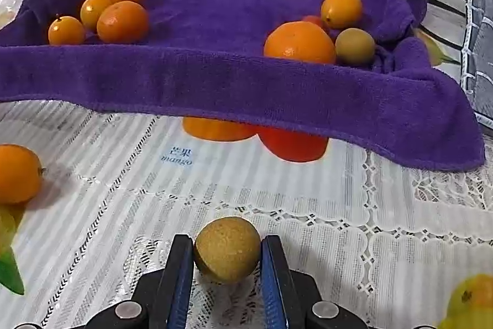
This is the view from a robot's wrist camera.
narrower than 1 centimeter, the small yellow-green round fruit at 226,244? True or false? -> False
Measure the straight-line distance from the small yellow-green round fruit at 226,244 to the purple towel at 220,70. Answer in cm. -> Roughly 9.9 centimeters
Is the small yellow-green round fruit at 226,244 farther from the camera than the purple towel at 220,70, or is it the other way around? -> The purple towel
